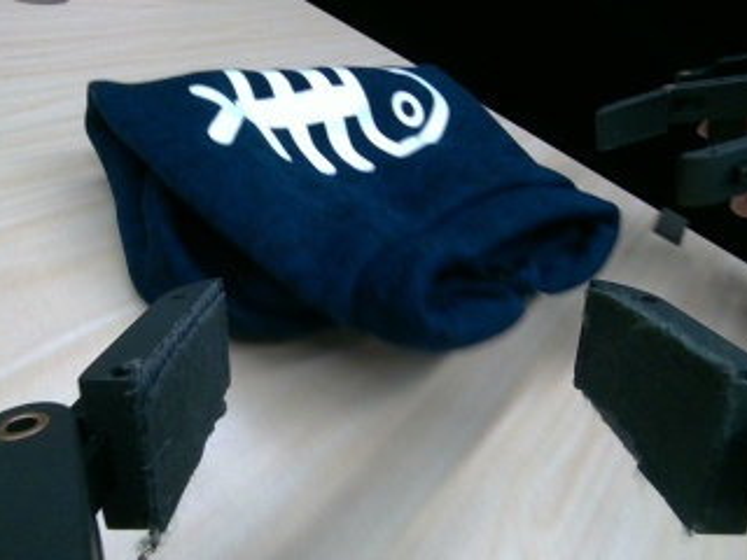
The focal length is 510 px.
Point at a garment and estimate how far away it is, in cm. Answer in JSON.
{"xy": [330, 197], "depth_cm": 18.4}
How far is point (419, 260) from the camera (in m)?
0.149
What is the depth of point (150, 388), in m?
0.066
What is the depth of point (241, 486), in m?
0.150
